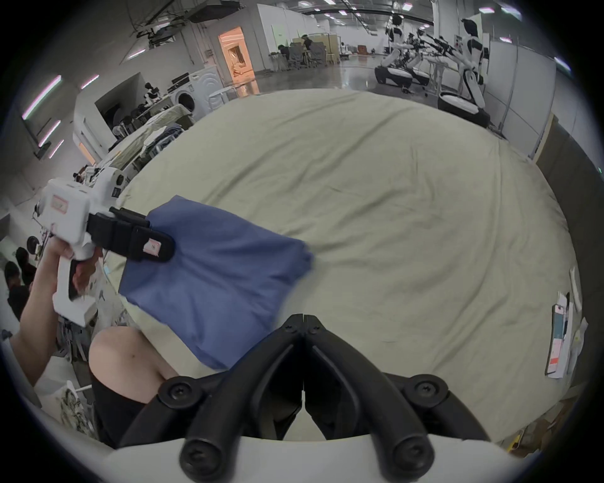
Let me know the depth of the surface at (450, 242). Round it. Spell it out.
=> Twenty-two centimetres
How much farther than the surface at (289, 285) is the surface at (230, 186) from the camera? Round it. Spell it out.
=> Thirteen centimetres
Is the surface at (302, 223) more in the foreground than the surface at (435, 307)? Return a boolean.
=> False
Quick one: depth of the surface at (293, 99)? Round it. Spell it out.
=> Sixty-five centimetres
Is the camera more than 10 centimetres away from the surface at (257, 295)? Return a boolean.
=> True
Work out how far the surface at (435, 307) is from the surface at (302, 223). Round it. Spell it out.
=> Twenty-three centimetres
